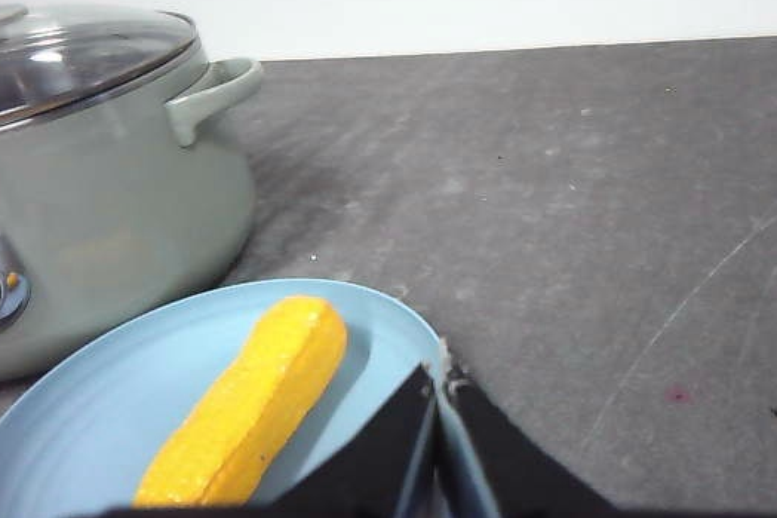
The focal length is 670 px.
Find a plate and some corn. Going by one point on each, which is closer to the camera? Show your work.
Plate: pixel (73, 431), depth ≈ 30.4 cm
Corn: pixel (251, 407), depth ≈ 26.4 cm
Compare the depths: 26.4 < 30.4
Closer to the camera: corn
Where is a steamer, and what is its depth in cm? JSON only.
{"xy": [88, 207], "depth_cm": 31.6}
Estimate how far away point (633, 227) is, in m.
0.409
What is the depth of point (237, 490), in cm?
24.8
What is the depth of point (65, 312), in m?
0.324
